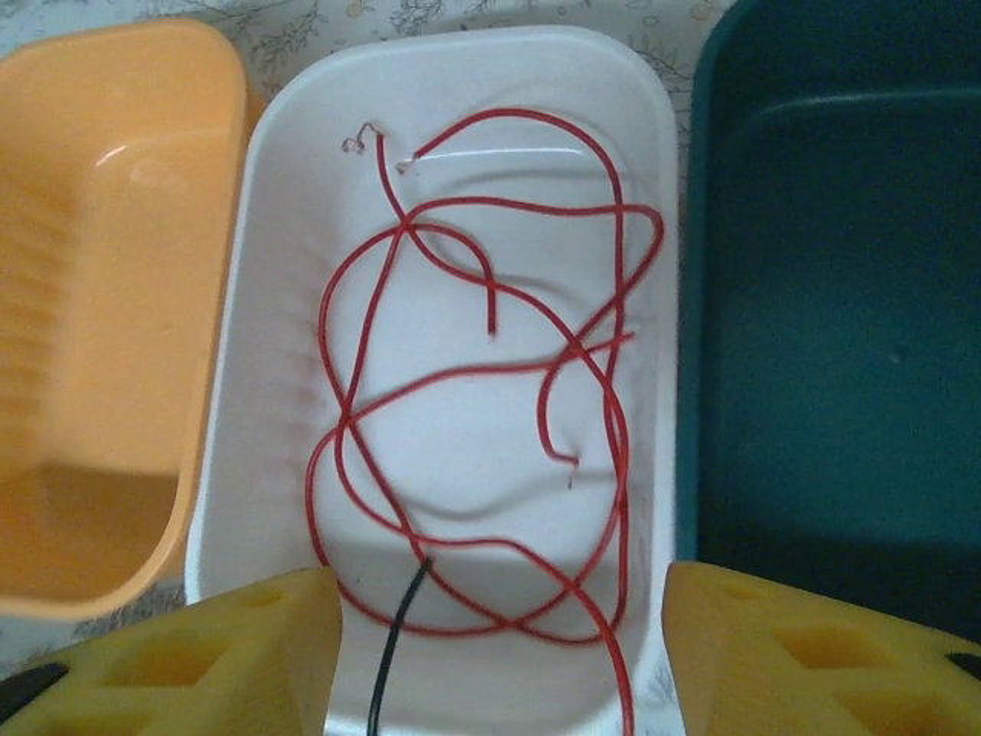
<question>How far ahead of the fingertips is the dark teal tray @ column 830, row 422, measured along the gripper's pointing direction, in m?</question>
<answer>0.126 metres.</answer>
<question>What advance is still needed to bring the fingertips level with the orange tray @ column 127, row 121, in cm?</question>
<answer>26.5 centimetres.</answer>
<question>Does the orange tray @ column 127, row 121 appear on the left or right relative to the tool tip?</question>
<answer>Left.</answer>
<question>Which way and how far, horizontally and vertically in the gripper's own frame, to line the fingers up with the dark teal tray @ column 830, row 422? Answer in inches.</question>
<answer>5.0 inches right, then 1.7 inches down.</answer>
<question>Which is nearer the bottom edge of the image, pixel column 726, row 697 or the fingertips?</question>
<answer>Pixel column 726, row 697.</answer>
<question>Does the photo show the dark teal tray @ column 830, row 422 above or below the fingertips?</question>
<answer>Above.</answer>
